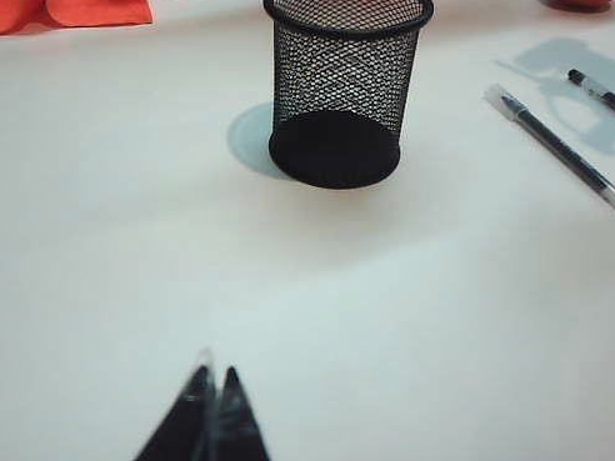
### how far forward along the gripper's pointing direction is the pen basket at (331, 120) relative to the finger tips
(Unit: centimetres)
Looks like 21.9 centimetres.

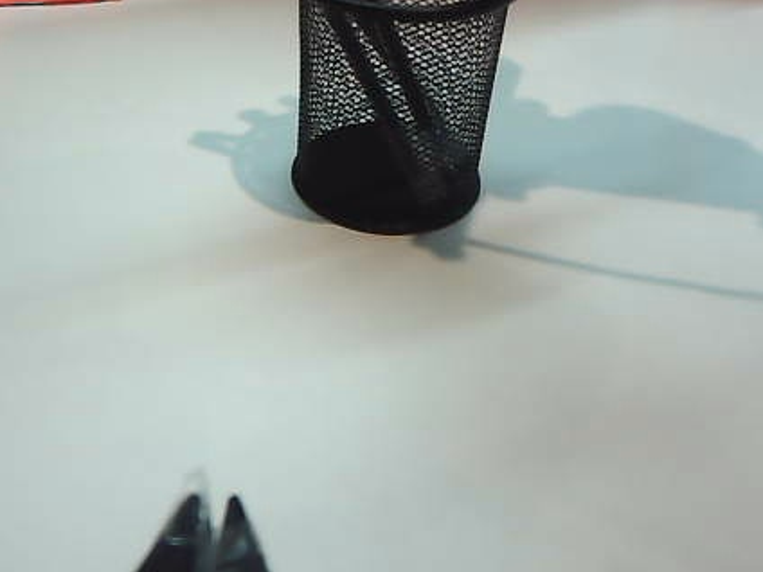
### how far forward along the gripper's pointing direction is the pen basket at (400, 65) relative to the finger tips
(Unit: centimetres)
Looks like 20.9 centimetres.

